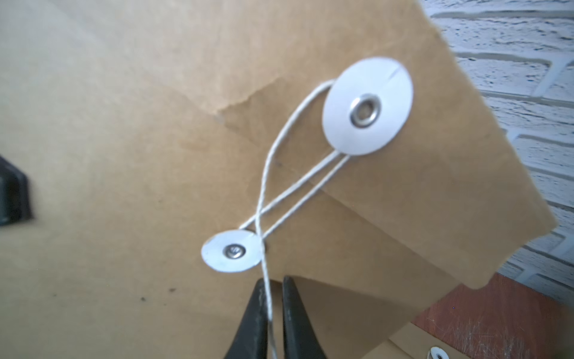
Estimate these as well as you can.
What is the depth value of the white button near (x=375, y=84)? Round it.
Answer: approximately 6 centimeters
